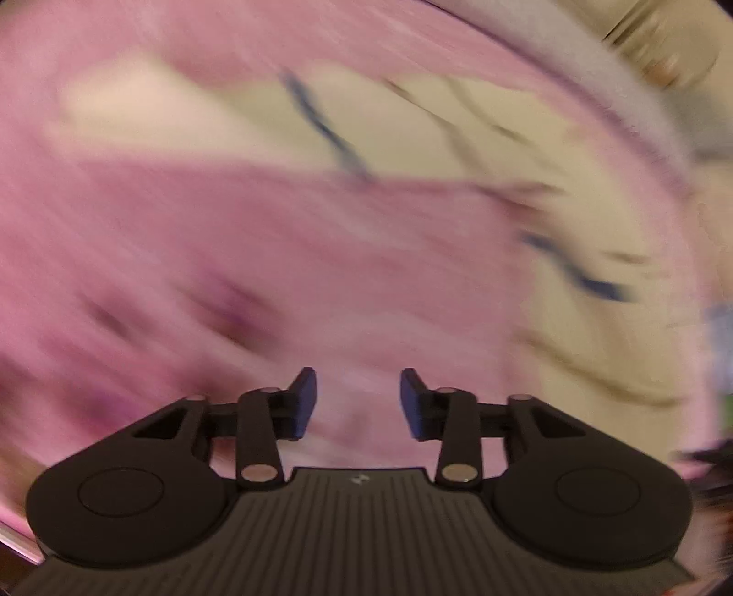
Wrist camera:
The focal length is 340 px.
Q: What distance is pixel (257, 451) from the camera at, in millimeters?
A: 67 millimeters
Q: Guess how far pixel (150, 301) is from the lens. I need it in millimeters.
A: 178 millimeters
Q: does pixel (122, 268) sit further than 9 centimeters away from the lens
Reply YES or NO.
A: YES
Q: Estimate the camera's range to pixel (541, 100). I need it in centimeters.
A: 53 centimeters
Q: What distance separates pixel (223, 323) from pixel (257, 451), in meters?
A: 0.14 meters
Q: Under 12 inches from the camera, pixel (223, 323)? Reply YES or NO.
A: YES
